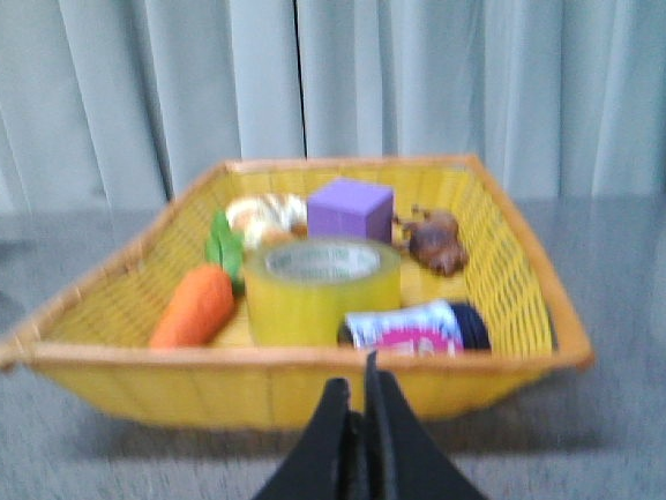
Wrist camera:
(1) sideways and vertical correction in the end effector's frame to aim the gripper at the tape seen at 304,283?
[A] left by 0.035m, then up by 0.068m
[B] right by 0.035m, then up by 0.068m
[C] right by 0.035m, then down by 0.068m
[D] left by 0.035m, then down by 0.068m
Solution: D
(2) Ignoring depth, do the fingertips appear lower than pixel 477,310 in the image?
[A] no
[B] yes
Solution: B
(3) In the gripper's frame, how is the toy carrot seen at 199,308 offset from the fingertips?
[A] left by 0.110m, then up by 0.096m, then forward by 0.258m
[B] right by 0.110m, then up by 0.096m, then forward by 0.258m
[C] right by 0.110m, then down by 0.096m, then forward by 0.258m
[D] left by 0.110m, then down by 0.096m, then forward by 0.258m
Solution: D
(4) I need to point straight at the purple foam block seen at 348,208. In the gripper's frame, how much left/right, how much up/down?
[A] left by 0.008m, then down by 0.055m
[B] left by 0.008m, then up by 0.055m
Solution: A
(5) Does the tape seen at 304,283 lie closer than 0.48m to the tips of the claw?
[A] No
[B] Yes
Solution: B
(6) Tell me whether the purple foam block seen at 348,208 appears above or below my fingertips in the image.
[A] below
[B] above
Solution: B
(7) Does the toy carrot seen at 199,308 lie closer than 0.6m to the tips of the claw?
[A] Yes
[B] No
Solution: A
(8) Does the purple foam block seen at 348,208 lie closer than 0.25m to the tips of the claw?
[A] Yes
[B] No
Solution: B
